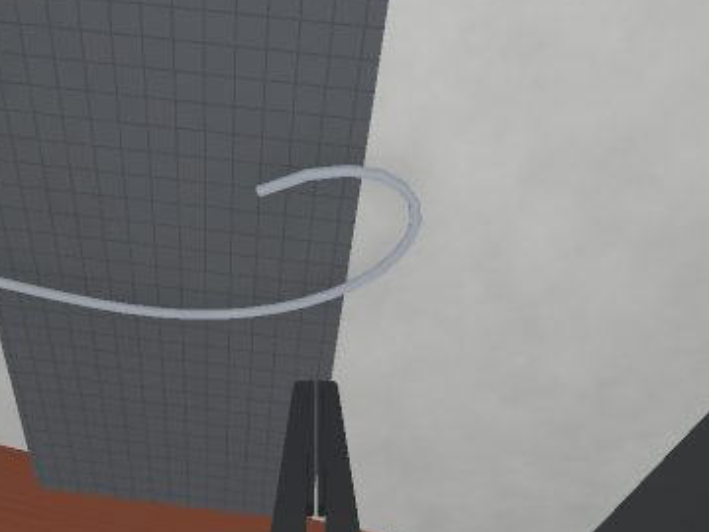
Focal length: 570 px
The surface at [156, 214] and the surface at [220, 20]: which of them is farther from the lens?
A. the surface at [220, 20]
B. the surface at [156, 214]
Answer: B. the surface at [156, 214]
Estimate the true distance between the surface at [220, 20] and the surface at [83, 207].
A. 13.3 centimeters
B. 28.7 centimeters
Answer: A. 13.3 centimeters
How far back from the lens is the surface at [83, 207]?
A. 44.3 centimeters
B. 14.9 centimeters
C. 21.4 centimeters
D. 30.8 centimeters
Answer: D. 30.8 centimeters
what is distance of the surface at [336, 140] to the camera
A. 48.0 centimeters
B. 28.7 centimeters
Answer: B. 28.7 centimeters
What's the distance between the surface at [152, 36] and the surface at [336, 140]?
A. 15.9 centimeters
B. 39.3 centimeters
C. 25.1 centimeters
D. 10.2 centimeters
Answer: D. 10.2 centimeters
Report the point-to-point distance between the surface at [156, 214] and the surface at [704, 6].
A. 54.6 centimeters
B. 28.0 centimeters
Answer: B. 28.0 centimeters
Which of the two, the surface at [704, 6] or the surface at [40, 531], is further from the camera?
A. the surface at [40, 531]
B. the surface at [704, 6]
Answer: A. the surface at [40, 531]
